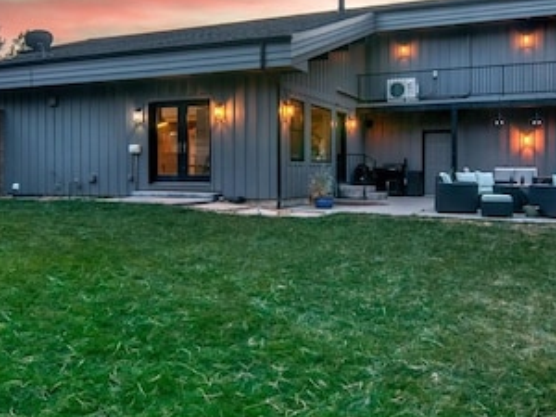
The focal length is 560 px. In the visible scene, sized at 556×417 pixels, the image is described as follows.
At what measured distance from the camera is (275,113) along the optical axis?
11230mm

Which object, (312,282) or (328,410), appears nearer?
(328,410)

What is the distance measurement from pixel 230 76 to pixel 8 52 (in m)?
25.7

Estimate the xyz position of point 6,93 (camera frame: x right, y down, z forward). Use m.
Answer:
(-6.48, -2.80, 13.92)

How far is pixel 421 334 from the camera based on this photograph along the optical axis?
3.50m

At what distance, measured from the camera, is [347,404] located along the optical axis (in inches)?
99.6

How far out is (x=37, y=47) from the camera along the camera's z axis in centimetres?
1636

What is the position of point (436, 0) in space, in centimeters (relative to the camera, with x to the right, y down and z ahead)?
(430, -562, 1458)

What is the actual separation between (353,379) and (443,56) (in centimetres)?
1435

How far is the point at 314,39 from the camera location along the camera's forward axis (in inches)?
426

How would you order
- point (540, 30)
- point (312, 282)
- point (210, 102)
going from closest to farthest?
point (312, 282)
point (210, 102)
point (540, 30)

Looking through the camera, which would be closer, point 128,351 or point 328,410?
point 328,410

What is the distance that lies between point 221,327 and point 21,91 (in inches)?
482

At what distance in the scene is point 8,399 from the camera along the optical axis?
2.43m

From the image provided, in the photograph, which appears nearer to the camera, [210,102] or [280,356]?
[280,356]

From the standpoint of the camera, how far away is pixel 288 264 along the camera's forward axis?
5484 mm

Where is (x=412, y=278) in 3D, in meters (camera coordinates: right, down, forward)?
(1.21, 0.62, 4.97)

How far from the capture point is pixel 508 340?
343 cm

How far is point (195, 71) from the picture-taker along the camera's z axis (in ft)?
35.5

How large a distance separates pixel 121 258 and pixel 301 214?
472 cm

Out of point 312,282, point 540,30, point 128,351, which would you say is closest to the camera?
point 128,351

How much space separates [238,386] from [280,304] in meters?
1.41

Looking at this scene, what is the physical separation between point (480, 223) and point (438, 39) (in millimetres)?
8858
